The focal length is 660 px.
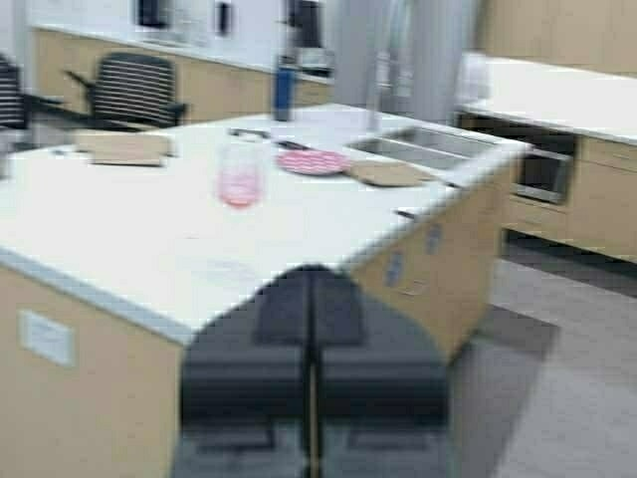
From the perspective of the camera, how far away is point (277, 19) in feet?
15.80

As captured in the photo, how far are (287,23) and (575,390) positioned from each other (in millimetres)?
2970

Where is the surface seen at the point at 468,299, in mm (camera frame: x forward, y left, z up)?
(2524, -562, -147)

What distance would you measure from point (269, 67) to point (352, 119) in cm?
223.8

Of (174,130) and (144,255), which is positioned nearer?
(144,255)

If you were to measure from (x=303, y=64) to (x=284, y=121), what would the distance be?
235.4 cm

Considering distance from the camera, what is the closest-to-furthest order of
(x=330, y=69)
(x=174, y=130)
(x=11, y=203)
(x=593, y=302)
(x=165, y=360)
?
1. (x=165, y=360)
2. (x=11, y=203)
3. (x=174, y=130)
4. (x=593, y=302)
5. (x=330, y=69)

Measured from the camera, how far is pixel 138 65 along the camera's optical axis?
2.96m

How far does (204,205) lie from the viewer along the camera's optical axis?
4.692 feet

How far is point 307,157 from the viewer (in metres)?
1.90

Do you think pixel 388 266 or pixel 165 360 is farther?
pixel 388 266

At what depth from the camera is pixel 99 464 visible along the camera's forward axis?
118.6cm

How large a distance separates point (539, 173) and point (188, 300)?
3.25 metres

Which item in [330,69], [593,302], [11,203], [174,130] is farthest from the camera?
[330,69]

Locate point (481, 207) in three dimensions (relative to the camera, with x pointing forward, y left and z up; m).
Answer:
(2.265, -0.549, 0.182)

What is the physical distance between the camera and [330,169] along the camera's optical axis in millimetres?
1777

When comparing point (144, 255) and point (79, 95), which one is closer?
point (144, 255)

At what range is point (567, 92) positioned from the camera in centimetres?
388.7

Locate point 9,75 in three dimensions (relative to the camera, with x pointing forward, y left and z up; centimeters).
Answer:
(251.8, 118.3, 70.7)

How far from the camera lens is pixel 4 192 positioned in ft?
4.44

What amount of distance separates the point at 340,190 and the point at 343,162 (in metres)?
0.19

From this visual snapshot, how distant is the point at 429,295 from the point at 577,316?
4.895 feet

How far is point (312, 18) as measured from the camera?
4528 millimetres
